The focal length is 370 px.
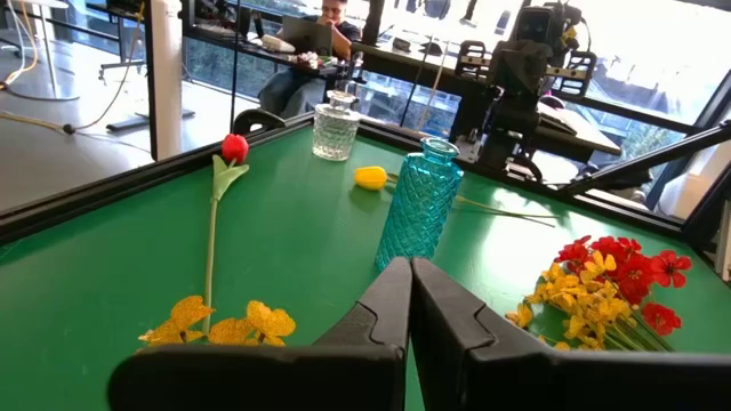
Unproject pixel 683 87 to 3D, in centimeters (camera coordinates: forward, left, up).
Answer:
(300.2, -258.1, 99.7)

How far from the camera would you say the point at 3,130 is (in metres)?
2.27

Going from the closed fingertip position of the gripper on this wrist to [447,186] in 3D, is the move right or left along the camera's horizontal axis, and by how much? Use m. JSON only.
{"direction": "right", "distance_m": 0.060}

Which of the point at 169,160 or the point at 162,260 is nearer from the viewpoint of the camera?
the point at 162,260

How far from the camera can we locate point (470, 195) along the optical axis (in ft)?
2.02

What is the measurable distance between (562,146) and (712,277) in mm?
527

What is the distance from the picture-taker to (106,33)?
3499 mm

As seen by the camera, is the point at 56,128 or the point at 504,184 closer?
the point at 504,184

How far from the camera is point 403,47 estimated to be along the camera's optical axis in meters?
1.14

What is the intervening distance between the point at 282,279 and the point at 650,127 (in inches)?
154.25

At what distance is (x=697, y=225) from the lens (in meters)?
0.63

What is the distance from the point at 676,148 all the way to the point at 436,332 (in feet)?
2.47

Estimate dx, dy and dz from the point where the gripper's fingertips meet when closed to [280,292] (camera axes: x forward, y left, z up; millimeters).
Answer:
(213, 87, -54)

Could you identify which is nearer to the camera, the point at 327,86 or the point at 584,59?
the point at 584,59

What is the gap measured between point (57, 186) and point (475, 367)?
8.027ft

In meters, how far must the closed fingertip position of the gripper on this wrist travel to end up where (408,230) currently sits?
0.24

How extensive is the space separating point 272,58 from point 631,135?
315.2 centimetres

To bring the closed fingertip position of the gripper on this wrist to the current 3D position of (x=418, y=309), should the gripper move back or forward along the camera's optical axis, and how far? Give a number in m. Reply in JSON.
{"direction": "back", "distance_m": 0.025}

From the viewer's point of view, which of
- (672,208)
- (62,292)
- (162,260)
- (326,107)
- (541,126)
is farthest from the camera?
(672,208)

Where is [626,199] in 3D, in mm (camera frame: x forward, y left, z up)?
(803, -564, 21)

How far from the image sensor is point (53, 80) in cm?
311.7

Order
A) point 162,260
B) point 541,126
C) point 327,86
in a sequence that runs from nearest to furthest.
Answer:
point 162,260 → point 541,126 → point 327,86

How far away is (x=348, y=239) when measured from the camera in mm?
423

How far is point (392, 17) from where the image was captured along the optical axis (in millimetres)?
1074

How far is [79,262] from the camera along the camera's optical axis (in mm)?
299

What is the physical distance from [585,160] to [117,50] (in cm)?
425.3

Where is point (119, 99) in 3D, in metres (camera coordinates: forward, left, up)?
(3.085, 2.103, 0.917)
